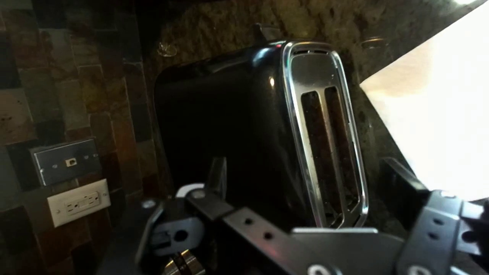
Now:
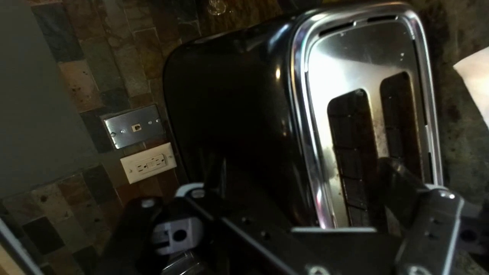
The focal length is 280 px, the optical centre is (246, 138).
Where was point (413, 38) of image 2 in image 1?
[336, 67]
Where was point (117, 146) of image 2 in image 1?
[46, 183]
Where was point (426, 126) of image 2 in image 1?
[349, 124]
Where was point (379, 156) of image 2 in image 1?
[328, 138]
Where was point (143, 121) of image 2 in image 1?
[79, 155]
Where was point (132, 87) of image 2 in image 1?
[70, 120]
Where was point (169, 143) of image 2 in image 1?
[104, 180]
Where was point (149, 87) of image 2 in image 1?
[89, 121]
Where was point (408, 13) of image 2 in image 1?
[332, 52]
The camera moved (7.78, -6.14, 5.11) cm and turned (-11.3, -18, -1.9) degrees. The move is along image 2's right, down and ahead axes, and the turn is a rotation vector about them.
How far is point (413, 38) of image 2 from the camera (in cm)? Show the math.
Match in image 1: (336, 67)
Lens distortion: small
With the camera's turn undone = (336, 67) rotated by (11.3, 18, 1.9) degrees = (466, -10)
Parallax in x = 466 - 413 = 53 px
Pixels from centre = 466 - 246 = 220 px
Depth = (focal length · move right - pixels from centre · move ahead) / parallax = (280 · 7.78 - 220 · 5.11) / 53 = (2178.4 - 1124.2) / 53 = 1054.2 / 53 = 19.9 cm
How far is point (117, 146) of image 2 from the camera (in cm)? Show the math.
Match in image 1: (46, 183)
Lens distortion: small
With the camera's turn undone = (46, 183) rotated by (11.3, 18, 1.9) degrees = (158, 120)
Parallax in x = 158 - 117 = 41 px
Pixels from centre = 158 - 246 = -88 px
Depth = (focal length · move right - pixels from centre · move ahead) / parallax = (280 · 7.78 - (-88) · 5.11) / 41 = (2178.4 - (-449.68)) / 41 = 2628.08 / 41 = 64.1 cm
